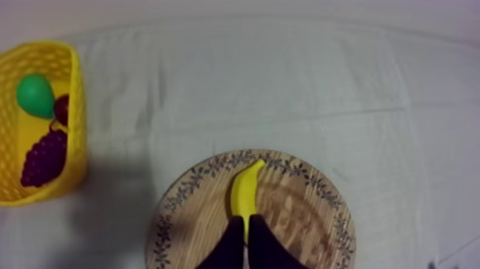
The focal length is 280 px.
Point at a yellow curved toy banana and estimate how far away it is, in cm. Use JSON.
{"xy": [245, 194], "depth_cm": 40.8}
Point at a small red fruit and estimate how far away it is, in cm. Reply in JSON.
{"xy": [63, 108], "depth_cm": 37.9}
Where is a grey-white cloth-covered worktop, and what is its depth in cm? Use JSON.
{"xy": [286, 86], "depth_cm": 50.2}
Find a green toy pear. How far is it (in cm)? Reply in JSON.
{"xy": [36, 95], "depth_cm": 35.9}
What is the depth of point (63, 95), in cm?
39.4
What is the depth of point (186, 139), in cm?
44.5
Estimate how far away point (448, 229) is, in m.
0.47
